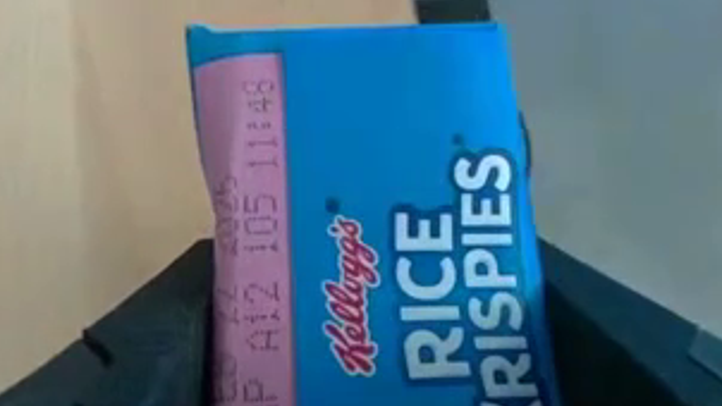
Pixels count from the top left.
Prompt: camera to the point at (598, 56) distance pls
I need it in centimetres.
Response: I'd say 143.5 centimetres.

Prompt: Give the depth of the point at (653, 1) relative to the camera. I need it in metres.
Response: About 1.487 metres.

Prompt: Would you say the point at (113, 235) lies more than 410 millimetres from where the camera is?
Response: No

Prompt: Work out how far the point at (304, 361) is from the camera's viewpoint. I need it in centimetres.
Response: Around 8.5 centimetres.

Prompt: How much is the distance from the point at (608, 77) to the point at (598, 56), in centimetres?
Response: ~4.4 centimetres

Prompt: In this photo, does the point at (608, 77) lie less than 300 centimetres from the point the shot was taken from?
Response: Yes

